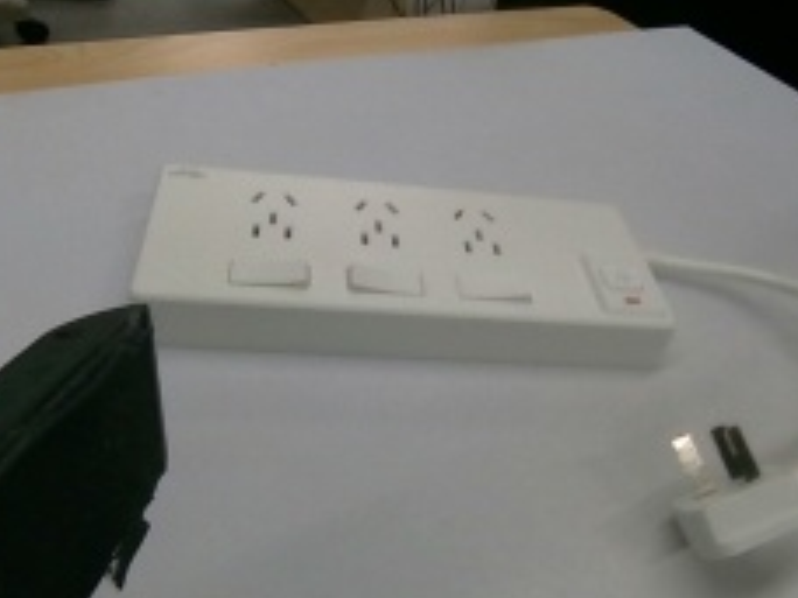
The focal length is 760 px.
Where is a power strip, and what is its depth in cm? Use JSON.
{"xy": [292, 264], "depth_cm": 29.1}
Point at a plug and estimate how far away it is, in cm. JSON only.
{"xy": [736, 515], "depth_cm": 23.2}
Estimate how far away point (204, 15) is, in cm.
195.4
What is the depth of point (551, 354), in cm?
30.9
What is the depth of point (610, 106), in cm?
51.6
